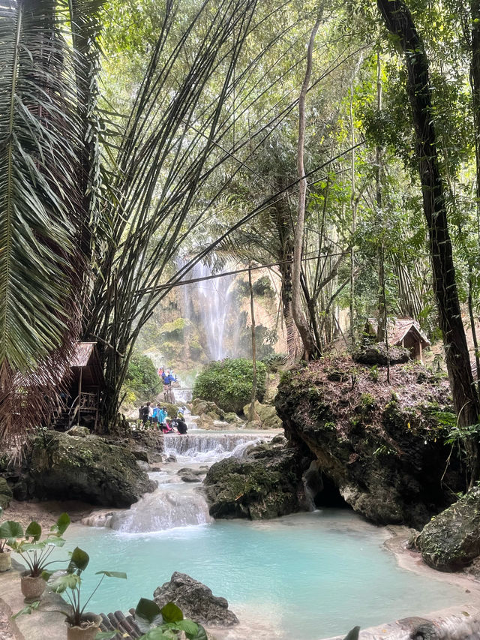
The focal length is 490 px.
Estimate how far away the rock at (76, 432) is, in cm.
719.5
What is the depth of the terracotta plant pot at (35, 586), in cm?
321.1
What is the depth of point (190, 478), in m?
8.29
